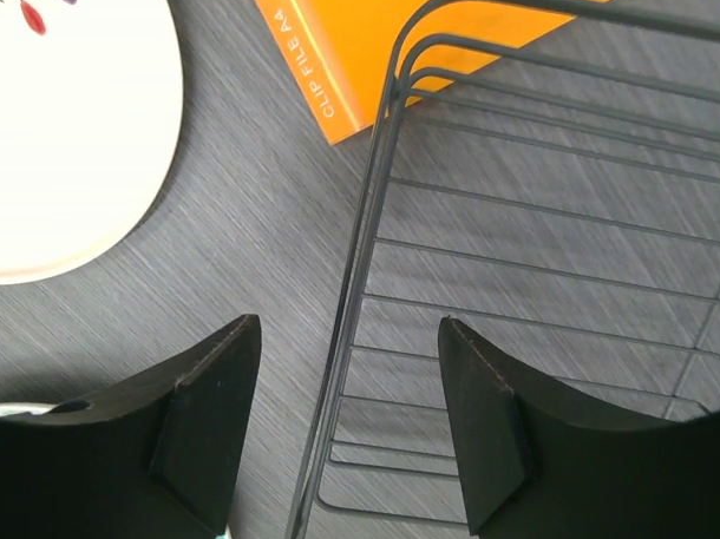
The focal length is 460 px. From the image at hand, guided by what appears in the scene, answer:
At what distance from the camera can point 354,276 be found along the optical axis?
0.256 metres

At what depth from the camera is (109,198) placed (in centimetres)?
23.3

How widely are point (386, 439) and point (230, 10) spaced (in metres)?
0.256

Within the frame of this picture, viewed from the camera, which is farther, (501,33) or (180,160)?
(180,160)

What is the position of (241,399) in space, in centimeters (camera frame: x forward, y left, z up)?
(12.0, 3.1, -3.4)

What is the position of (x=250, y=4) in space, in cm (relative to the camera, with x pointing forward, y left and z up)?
(21.6, 5.2, 12.6)

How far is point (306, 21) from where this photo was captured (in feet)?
0.679

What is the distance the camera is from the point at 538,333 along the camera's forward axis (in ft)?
0.901

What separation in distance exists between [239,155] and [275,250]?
0.054m

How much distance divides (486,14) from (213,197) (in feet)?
0.528

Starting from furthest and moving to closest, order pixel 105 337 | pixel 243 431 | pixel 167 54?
pixel 105 337 → pixel 167 54 → pixel 243 431

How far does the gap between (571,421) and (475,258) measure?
0.196m

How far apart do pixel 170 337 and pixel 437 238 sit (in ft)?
0.533

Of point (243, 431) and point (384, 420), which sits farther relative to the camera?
point (384, 420)

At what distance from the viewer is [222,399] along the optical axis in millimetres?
103

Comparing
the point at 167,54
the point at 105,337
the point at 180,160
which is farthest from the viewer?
the point at 105,337

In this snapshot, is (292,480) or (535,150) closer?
(535,150)

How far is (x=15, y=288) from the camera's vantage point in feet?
0.830

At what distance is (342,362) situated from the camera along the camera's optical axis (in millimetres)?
273

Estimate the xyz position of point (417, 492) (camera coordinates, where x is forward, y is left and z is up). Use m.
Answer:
(0.306, -0.038, -0.148)

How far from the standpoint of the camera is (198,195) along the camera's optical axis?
0.242m

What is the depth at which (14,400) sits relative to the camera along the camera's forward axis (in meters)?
0.273

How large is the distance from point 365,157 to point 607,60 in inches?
5.15
